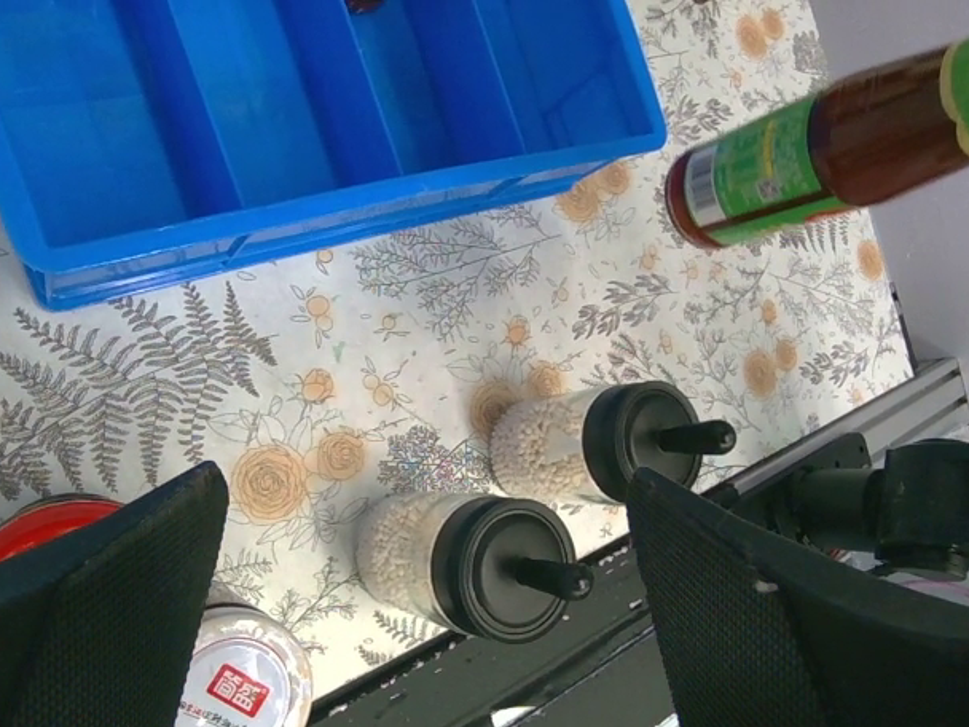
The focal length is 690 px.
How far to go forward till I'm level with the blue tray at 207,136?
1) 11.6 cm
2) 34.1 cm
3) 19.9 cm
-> 3) 19.9 cm
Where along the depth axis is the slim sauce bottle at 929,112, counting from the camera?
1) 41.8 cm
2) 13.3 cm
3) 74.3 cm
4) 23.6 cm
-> 4) 23.6 cm
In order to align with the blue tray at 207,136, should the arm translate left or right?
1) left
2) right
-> 1) left
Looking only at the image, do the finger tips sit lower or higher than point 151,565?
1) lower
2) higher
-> 2) higher
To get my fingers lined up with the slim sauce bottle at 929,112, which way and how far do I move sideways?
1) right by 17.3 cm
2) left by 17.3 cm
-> 1) right by 17.3 cm
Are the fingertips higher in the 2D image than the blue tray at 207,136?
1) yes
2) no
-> 2) no
